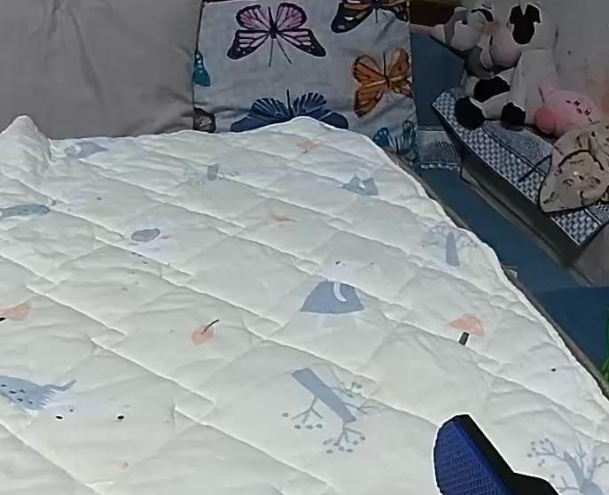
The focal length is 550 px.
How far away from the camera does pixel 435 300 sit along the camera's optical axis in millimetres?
390

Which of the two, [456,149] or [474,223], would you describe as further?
[456,149]

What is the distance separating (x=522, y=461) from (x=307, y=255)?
8.78 inches

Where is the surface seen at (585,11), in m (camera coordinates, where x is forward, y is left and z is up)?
(1.191, -0.752, 0.604)

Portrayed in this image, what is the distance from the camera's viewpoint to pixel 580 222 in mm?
1024

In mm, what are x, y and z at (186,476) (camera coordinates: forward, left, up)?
(239, 53, -109)

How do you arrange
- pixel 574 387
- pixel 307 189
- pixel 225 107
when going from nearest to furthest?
1. pixel 574 387
2. pixel 307 189
3. pixel 225 107

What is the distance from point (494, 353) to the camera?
34.8cm

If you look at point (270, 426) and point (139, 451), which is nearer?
point (139, 451)

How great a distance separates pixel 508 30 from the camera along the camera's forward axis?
1287mm

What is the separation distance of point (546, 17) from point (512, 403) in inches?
49.81

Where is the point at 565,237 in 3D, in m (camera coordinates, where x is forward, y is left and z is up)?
(1.070, -0.558, 0.025)

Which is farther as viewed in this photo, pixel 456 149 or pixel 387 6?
pixel 456 149

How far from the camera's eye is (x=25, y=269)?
35.2cm

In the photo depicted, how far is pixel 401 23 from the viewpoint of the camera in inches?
50.72

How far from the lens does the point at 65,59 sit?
3.372ft

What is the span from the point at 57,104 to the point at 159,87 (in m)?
0.222

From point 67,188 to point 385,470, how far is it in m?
0.369

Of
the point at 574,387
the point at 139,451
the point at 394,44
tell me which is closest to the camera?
the point at 139,451

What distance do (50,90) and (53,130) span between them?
0.088 m

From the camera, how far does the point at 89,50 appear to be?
41.02 inches

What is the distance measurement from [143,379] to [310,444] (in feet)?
0.324

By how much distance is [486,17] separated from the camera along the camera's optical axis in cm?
142.6
